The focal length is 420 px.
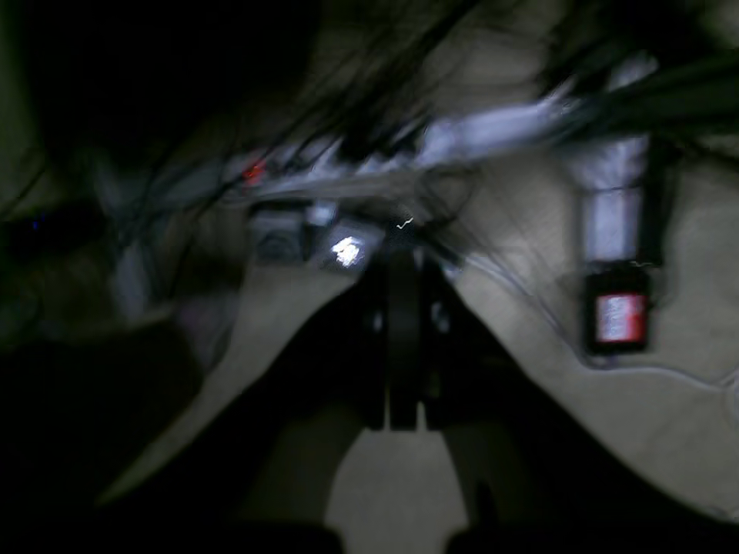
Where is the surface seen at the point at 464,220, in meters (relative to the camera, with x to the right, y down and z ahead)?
(0.148, -0.088, 0.640)

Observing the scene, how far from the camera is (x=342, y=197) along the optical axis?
666mm

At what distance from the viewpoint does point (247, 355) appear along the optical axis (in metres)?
0.781

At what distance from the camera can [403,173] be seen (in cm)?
63.6

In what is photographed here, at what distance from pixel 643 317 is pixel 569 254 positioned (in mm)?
135

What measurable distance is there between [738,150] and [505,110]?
33.4 cm

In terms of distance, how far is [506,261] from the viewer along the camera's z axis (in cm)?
64.5

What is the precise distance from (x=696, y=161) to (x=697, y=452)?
19.71 inches

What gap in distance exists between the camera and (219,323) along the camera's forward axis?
2.535 feet

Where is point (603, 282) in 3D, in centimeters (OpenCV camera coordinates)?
(33.6, 0.7, 57.6)

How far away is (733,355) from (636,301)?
0.241m

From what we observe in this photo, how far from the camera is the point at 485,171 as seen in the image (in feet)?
2.003

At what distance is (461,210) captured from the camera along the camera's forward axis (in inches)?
25.07

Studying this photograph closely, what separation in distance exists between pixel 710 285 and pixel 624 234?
197 millimetres

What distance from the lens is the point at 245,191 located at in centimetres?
68.1

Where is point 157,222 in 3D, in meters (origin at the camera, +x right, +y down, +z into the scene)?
(-0.357, -0.092, 0.733)

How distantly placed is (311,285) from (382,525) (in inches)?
18.87

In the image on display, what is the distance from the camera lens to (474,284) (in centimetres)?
66.9

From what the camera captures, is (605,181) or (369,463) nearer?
(605,181)
